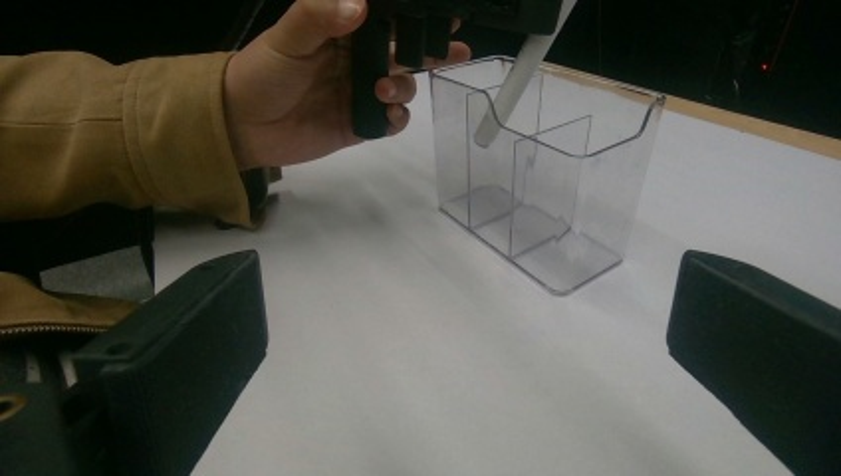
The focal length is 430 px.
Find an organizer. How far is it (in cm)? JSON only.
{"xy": [538, 191], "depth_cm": 22.3}
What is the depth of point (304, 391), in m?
0.204
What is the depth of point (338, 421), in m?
0.190
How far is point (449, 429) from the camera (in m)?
0.185
